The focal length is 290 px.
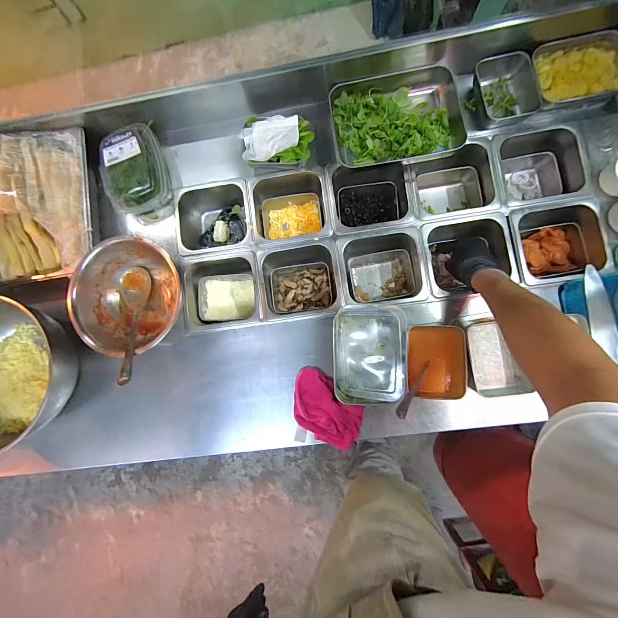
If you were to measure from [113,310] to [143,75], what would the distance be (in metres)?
1.675

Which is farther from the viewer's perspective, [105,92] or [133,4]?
[105,92]

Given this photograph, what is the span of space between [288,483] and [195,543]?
517 millimetres

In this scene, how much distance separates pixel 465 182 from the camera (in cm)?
69.1

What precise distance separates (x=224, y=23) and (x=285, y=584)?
281.9 centimetres

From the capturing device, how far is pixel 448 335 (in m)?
0.551

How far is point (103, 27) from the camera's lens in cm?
143.6

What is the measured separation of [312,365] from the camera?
0.608 metres

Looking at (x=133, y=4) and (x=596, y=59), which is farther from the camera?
(x=133, y=4)

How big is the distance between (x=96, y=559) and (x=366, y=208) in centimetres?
201.1

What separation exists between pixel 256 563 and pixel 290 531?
0.217 m

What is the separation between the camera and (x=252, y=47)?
153.7 cm

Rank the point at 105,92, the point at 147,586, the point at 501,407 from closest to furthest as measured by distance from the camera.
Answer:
the point at 501,407 → the point at 147,586 → the point at 105,92

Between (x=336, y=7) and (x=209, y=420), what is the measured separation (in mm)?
2007

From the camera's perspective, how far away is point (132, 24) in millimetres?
1473

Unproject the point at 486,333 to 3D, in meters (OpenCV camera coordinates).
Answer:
(0.345, 0.047, 0.571)

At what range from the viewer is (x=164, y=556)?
140.6cm

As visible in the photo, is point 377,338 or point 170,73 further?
point 170,73

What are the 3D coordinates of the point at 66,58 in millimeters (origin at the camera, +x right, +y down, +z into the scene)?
(-554, -574, 672)

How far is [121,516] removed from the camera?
142.0 cm

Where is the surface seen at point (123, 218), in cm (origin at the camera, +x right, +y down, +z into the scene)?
(-43.2, -21.0, 68.2)

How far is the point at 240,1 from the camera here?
1510 mm

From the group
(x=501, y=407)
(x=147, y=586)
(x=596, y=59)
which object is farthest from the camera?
(x=147, y=586)
